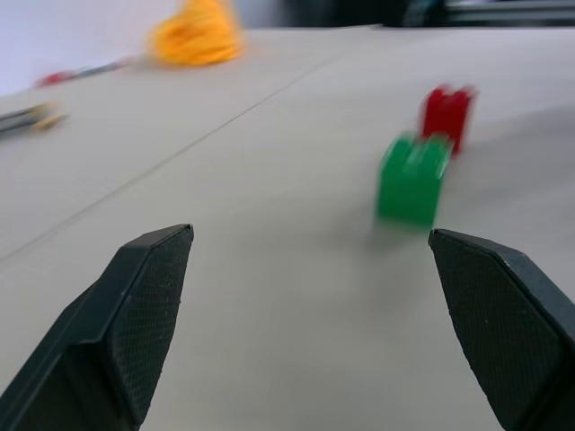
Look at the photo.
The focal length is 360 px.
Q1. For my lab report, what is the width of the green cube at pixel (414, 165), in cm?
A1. Approximately 3.3 cm

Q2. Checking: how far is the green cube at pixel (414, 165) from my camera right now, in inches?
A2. Approximately 7.8 in

